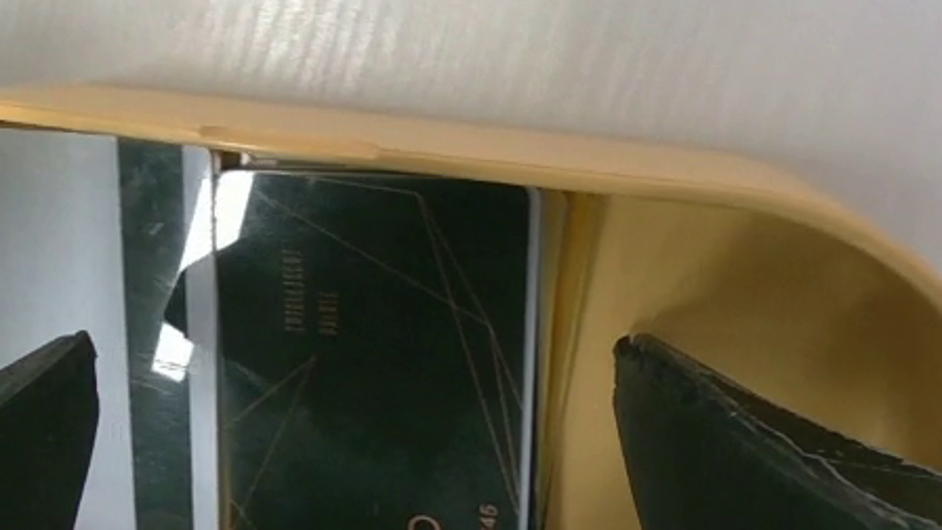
[request] Hey, is the tan tray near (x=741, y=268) within 2.6 cm of your fingertips right now? Write 1 for yes and 0 for no.
[reply] 0
[request] How big is the sideways gap from the hand to the black card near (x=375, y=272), and which way in centimetres? Number only. Count left as positive.
[reply] -0.4
[request] If the hand keeps moving straight where it points, how far until the fingertips are level with the black card in centimetres? Number only.
[reply] 0.9
